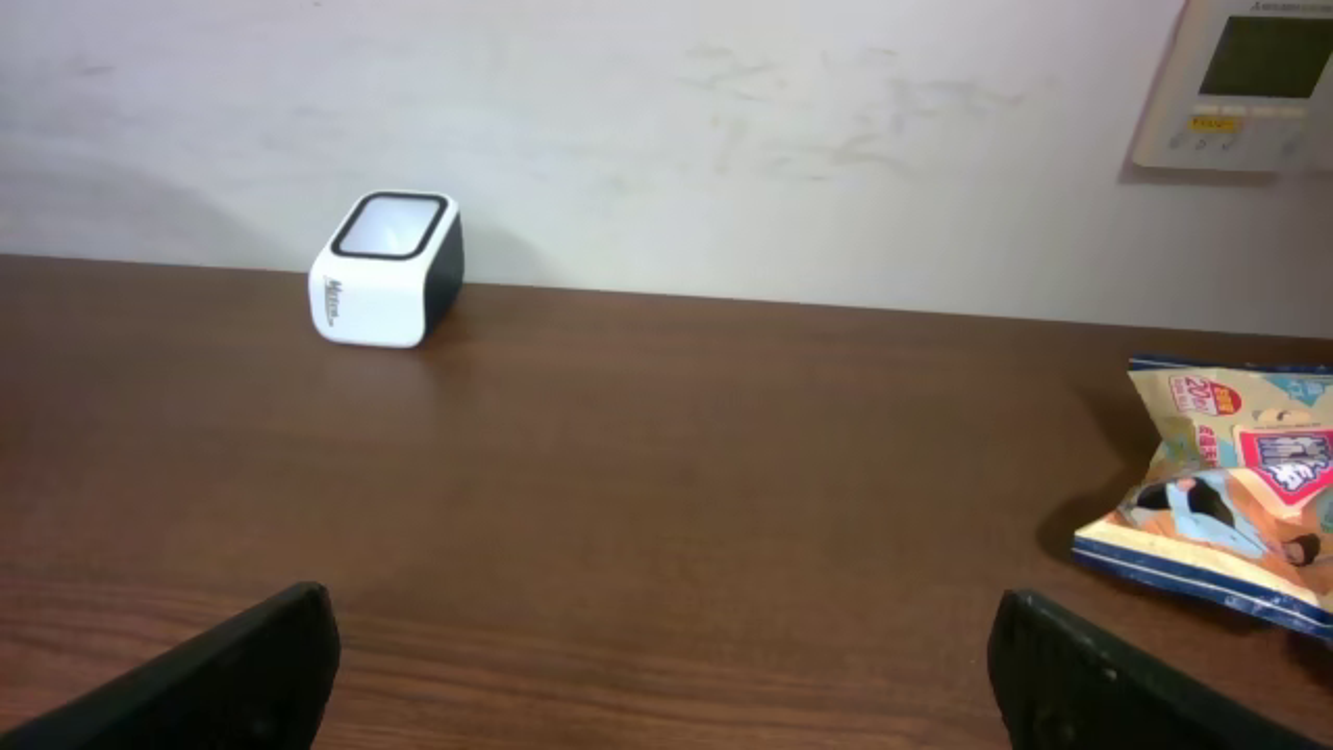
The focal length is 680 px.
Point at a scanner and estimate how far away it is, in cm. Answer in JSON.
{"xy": [390, 267], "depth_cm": 50.0}
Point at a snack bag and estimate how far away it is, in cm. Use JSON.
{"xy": [1229, 494], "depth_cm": 34.1}
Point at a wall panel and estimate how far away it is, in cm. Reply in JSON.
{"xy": [1250, 82], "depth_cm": 51.6}
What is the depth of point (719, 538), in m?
0.352
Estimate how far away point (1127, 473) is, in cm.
41.6
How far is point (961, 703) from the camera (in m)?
0.274
